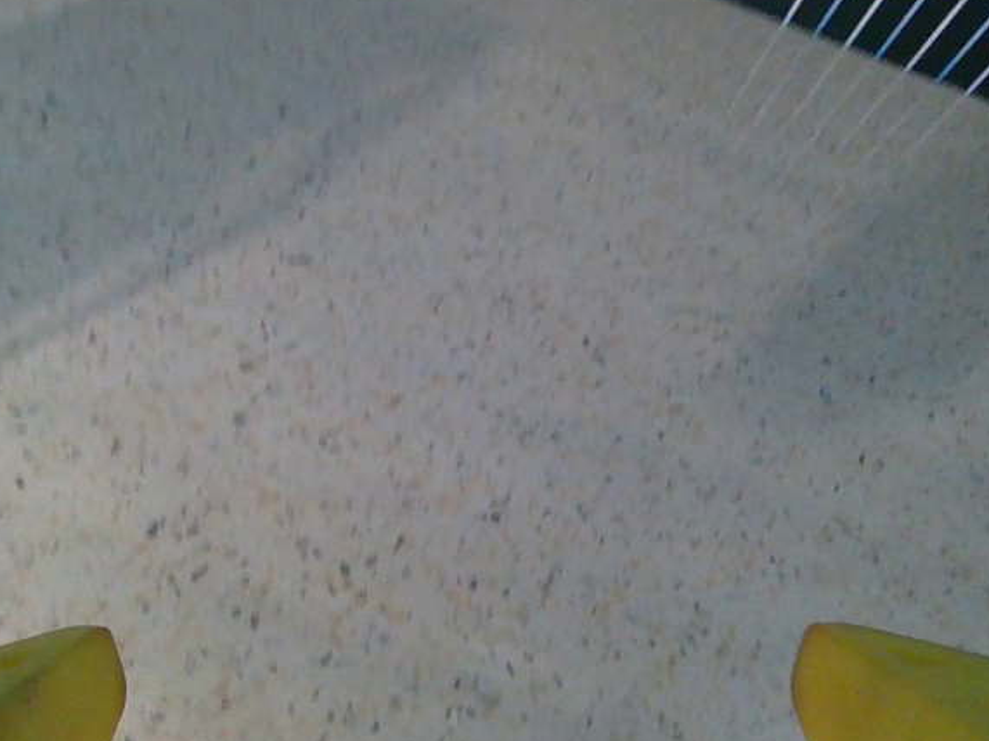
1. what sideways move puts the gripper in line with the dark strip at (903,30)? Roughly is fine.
right 25cm
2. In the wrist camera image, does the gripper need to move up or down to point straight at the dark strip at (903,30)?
up
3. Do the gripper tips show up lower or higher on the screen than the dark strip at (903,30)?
lower
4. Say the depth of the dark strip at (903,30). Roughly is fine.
approx. 37cm
